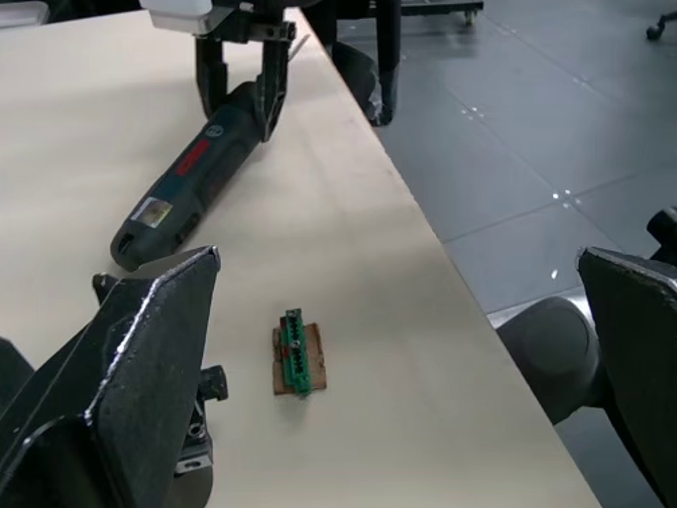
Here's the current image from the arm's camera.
How much distance separates the camera from point column 425, row 357?

It's 28.8 centimetres away.

How much distance separates the camera from point column 229, row 208?

It's 37.4 centimetres away.

How much distance separates the camera from point column 403, row 384?

It's 27.8 centimetres away.

How much distance separates the camera from point column 416, row 232?

It's 35.1 centimetres away.

